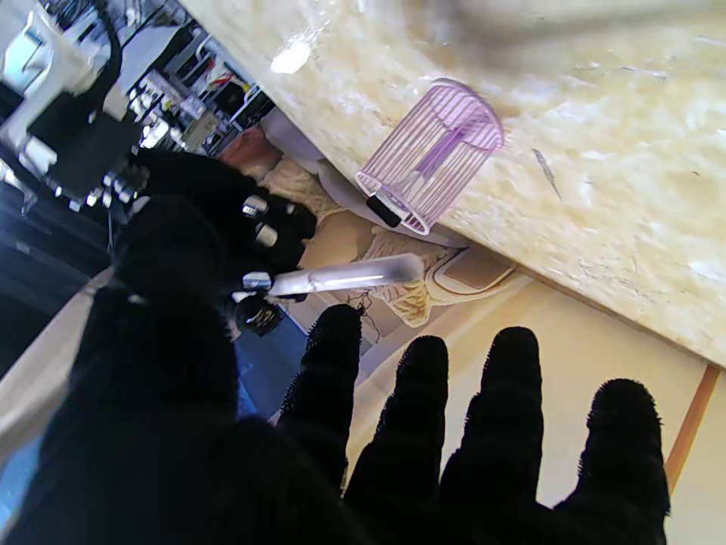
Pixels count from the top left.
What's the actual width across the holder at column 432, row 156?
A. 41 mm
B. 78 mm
B
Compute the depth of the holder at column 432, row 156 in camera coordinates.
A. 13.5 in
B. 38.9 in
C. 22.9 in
A
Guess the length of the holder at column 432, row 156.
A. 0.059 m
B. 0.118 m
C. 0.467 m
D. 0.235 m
B
